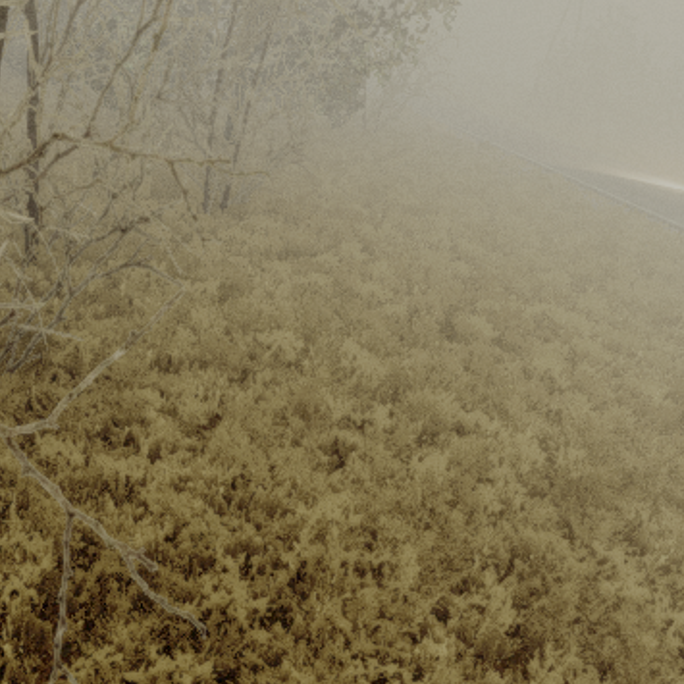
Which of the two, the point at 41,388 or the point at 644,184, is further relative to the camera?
the point at 644,184

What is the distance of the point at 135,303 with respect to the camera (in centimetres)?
876

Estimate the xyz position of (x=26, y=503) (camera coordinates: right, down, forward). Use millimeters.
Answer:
(-2809, 1440, 5077)

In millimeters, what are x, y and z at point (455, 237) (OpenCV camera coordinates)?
(2564, -2410, 15175)

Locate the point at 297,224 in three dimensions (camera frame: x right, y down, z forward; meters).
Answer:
(-1.05, -2.56, 13.69)

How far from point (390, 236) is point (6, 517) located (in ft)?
34.7

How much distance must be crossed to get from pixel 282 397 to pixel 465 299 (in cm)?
490

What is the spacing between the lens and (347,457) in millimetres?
6685

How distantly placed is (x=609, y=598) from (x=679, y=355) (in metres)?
7.24

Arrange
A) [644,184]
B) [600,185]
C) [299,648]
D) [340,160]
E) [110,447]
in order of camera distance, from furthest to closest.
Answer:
[644,184] > [600,185] > [340,160] > [110,447] > [299,648]

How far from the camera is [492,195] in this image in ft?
63.6

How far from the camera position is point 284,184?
16069 mm

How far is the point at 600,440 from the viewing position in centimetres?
787

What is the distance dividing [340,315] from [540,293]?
4669 mm

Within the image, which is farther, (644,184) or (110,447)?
(644,184)

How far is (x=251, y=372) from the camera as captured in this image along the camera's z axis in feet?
24.4

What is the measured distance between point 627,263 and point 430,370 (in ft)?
29.7

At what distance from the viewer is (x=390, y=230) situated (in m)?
13.9

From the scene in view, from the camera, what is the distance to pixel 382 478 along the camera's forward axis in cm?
669

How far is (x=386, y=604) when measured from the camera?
5021 mm

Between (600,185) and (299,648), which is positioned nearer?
(299,648)

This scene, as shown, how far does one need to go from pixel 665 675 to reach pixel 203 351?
5.60 m

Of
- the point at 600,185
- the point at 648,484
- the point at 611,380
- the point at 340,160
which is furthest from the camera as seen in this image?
the point at 600,185
